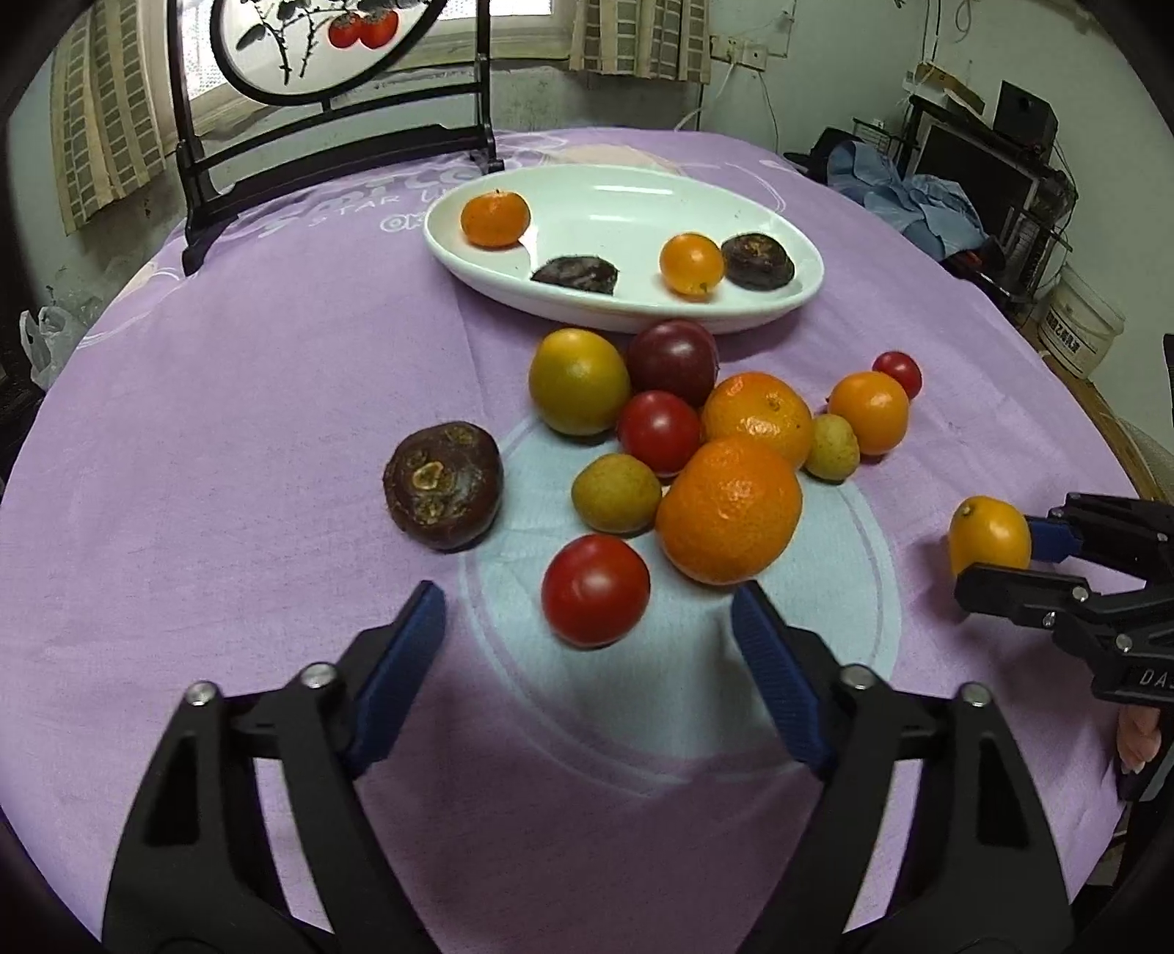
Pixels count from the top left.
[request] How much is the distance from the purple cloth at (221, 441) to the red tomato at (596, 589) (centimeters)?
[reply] 18.3cm
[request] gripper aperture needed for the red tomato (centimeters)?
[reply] 3.1cm
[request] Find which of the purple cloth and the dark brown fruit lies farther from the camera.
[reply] the purple cloth
